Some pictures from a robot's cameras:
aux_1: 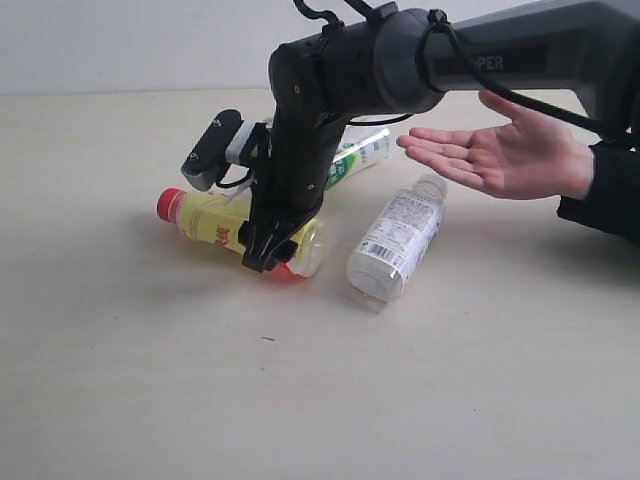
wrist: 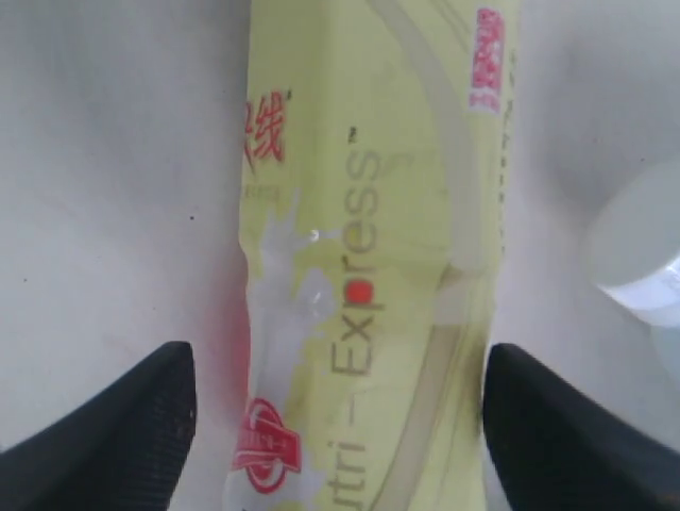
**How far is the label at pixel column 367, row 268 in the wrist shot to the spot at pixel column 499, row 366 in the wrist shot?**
Roughly 36 mm in a straight line.

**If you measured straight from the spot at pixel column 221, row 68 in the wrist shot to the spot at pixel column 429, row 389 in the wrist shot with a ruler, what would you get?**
I get 108 mm.

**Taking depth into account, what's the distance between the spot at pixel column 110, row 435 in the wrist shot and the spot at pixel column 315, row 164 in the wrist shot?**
Just about 57 mm.

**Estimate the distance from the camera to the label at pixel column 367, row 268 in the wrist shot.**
I'd say 100 mm.

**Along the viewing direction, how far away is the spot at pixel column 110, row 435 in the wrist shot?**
It's roughly 79 mm from the lens.

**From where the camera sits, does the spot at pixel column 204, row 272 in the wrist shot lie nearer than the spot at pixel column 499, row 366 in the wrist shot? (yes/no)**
no

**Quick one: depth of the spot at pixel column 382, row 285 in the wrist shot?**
It's roughly 101 mm from the lens.

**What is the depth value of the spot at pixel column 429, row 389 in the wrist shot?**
The depth is 105 mm.

